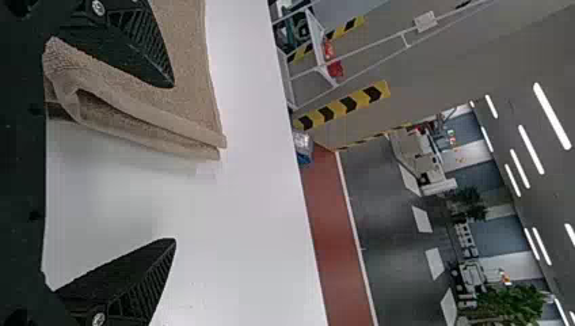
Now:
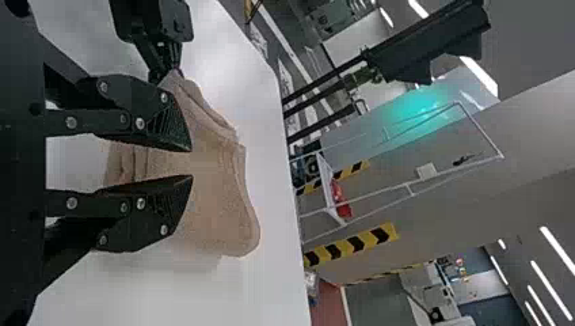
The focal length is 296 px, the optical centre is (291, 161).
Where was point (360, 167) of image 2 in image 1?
[353, 24]
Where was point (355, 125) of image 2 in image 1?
out of view
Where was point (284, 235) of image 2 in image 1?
[254, 25]
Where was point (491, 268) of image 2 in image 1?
[480, 137]
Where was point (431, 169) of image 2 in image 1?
[430, 16]
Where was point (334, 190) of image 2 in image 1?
[325, 50]
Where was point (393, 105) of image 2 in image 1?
out of view
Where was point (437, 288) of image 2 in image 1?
[427, 157]
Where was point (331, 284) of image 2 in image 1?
[326, 148]
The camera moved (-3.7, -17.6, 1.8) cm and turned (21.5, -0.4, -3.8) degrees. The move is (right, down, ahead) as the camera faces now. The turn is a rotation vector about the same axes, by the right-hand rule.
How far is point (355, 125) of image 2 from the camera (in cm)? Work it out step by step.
Match in image 1: out of view, so can't triangulate
Depth by eye ~ 279.3 cm
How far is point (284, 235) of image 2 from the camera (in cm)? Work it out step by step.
Match in image 1: (254, 25)
Lens distortion: small
Corrected for the turn = (254, 25) rotated by (-21.5, 0.4, 3.8) degrees = (264, 143)
Parallax in y = 143 - 235 = -92 px
Pixels from centre = 143 - 161 = -18 px
Depth = (focal length * move down - pixels from centre * move ahead) / parallax = (296 * (-17.6) - (-18) * 1.8) / (-92) = (-5209.6 - (-32.4)) / (-92) = -5177.2 / (-92) = 56.3 cm
